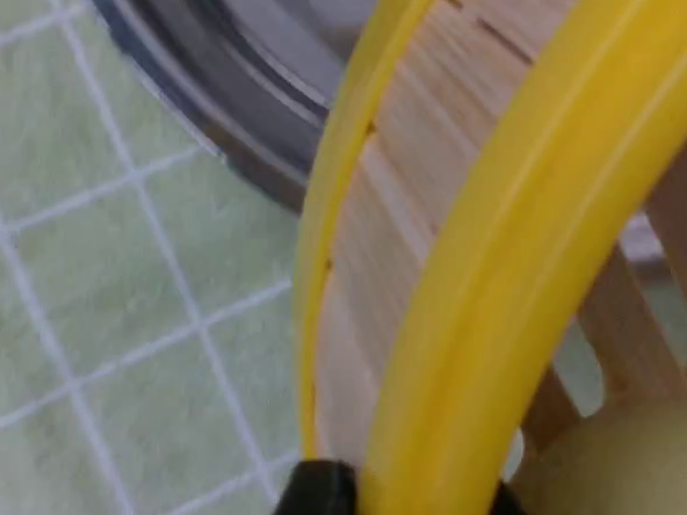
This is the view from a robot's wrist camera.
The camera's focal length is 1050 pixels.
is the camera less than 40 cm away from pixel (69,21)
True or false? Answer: True
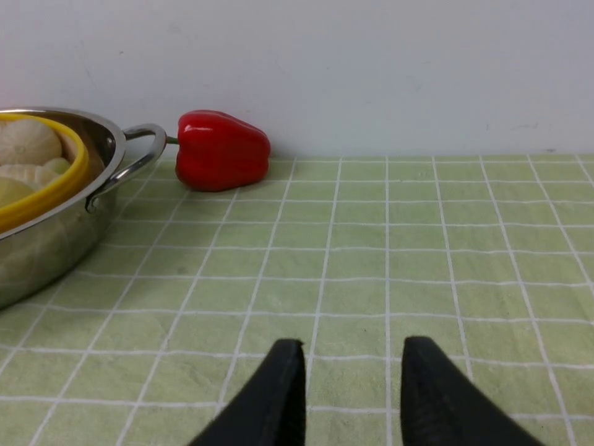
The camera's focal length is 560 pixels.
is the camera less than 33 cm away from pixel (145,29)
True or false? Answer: False
